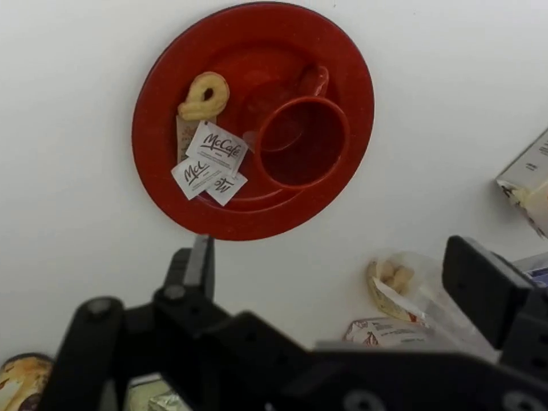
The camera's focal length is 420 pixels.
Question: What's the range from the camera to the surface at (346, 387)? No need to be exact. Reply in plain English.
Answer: It's 0.08 m away.

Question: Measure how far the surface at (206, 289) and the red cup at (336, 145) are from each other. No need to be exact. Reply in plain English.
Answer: Roughly 0.31 m.

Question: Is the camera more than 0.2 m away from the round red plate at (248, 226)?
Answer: yes

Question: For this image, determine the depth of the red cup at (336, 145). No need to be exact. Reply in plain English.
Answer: Estimated at 0.41 m.

